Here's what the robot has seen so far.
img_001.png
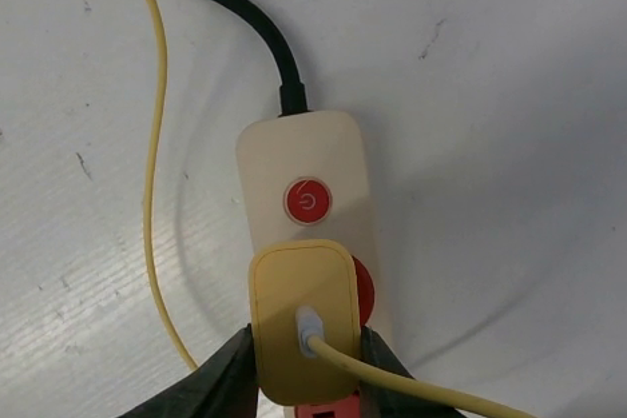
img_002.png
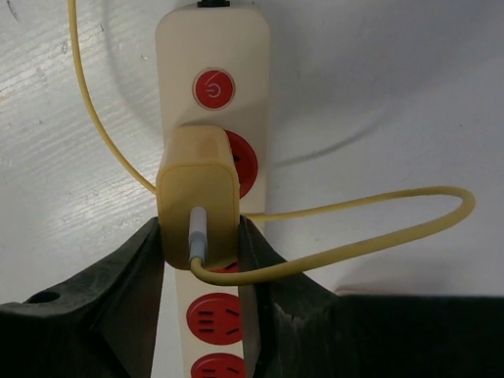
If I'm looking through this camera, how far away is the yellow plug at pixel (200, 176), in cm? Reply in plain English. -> The yellow plug at pixel (200, 176) sits about 12.8cm away.
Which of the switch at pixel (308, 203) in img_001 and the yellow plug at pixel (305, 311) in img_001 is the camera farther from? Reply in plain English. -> The switch, it's more distant.
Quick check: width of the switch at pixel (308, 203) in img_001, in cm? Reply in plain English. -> Just about 1.6cm.
